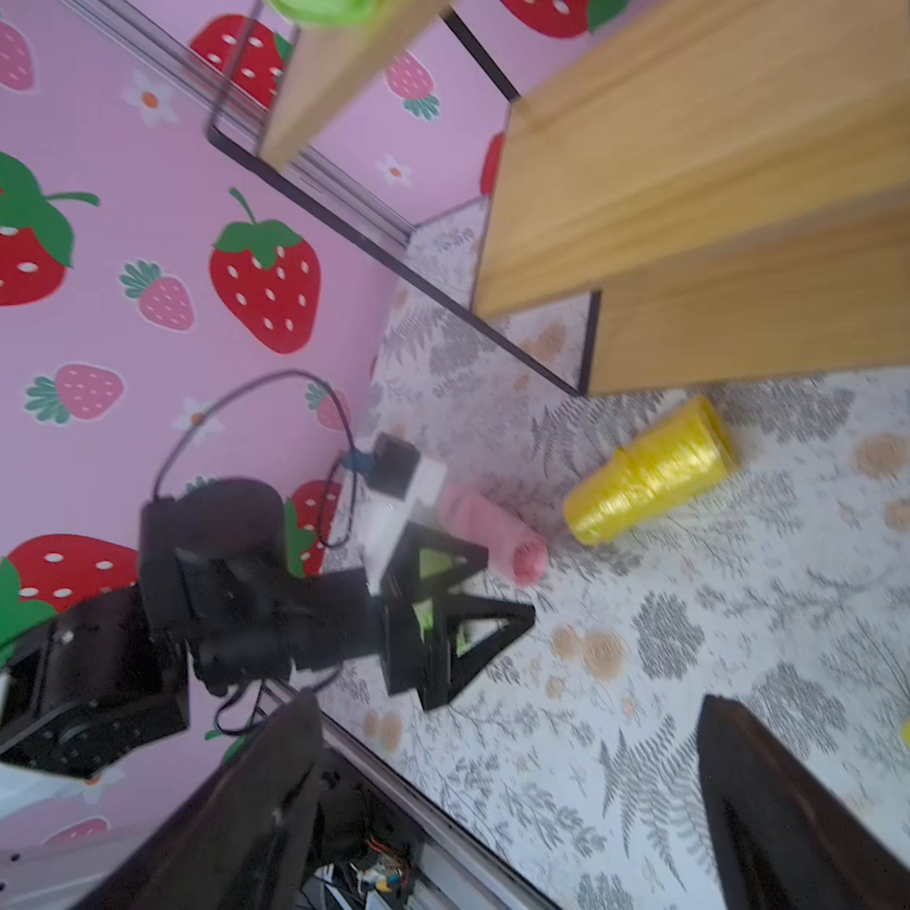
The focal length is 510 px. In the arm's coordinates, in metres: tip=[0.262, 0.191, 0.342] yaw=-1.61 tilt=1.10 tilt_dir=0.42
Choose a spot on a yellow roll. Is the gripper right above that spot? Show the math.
Yellow roll: pixel (677, 459)
Where the gripper would land: (857, 727)
Error right in the image ≈ -0.067 m
Error up in the image ≈ 0.172 m
Image right, in the arm's axes = (cos(yaw), sin(yaw)) = (cos(-1.61), sin(-1.61)) = (-0.039, -0.999)
Image up, in the arm's axes = (-sin(yaw), cos(yaw)) = (0.999, -0.039)
Move = error right × image right + error up × image up = -0.067 × (-0.039, -0.999) + 0.172 × (0.999, -0.039) = (0.174, 0.060) m
Goal = tip + move = (0.262, 0.191) + (0.174, 0.060) = (0.436, 0.251) m
Distance to move = √(0.174² + 0.060²) = 0.184 m
Lined up (within 0.02 m)? 0.184 ≥ 0.02, so no
